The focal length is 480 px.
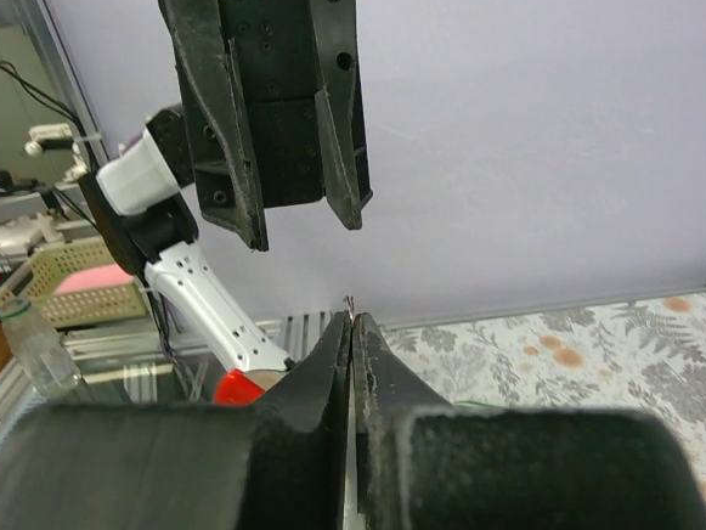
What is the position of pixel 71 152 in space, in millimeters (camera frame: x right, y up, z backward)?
(-1113, 444, -1867)

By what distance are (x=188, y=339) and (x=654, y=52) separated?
86.6 cm

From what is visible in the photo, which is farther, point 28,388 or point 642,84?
point 28,388

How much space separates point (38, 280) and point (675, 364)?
121.2 cm

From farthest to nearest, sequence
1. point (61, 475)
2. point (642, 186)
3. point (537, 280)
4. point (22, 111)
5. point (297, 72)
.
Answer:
point (22, 111) → point (537, 280) → point (642, 186) → point (297, 72) → point (61, 475)

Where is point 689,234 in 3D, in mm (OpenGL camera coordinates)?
(590, 54, -820)

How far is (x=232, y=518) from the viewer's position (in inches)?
1.17

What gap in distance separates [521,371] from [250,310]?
475 millimetres

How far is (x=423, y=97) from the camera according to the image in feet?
2.236

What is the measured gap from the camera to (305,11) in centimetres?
21.2

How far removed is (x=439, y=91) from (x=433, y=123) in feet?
0.150

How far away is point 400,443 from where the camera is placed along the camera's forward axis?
1.43 inches

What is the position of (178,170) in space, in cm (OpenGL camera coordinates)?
(-14.2, 7.6, -38.5)

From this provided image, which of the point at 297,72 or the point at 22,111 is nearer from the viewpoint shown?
the point at 297,72

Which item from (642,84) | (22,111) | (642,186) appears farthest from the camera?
(22,111)

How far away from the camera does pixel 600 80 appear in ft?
2.218

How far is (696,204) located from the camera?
2.589ft

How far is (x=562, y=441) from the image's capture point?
33 millimetres

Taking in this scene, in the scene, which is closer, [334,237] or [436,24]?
[436,24]

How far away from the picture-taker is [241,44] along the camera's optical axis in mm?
212

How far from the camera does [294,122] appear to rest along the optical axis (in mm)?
228

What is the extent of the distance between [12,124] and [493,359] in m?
2.283

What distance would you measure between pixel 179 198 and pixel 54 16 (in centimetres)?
31.4
